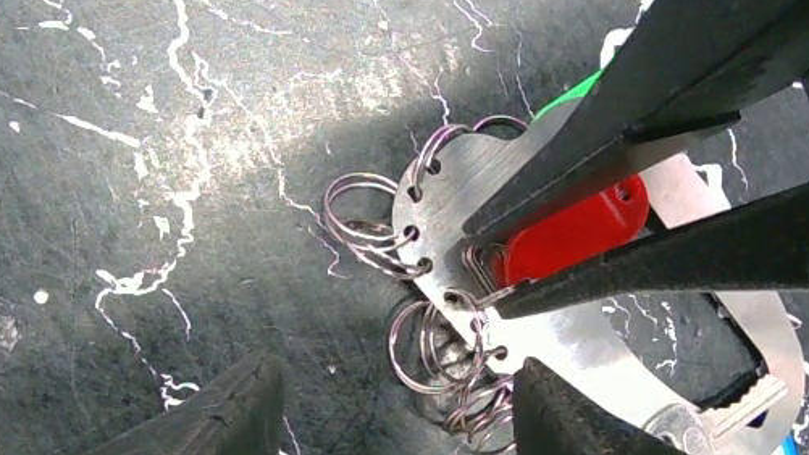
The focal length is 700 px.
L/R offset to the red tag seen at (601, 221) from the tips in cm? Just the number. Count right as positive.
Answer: 5.3
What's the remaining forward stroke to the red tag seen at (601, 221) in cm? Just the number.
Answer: 4.7
